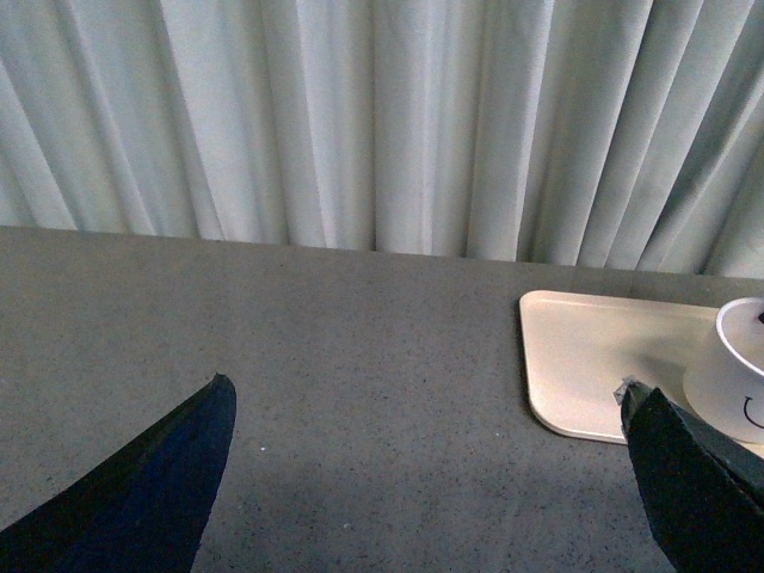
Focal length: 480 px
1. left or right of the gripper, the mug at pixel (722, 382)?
right
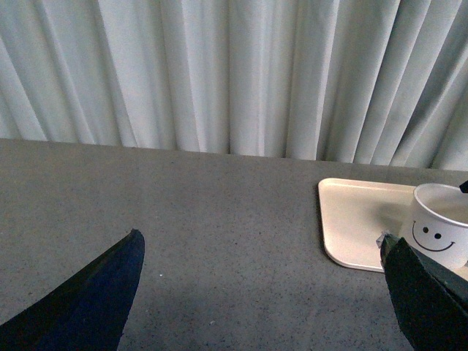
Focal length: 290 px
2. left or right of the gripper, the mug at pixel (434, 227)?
right
